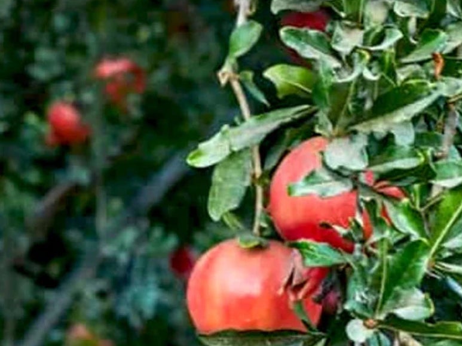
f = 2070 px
**Depth reading at the thin twig at (238, 87)?**
1.191 m

**Depth reading at the spot at (339, 210)?**
1.119 m

**Give me the range from the camera to the green leaf at (244, 135).**
1.153 m

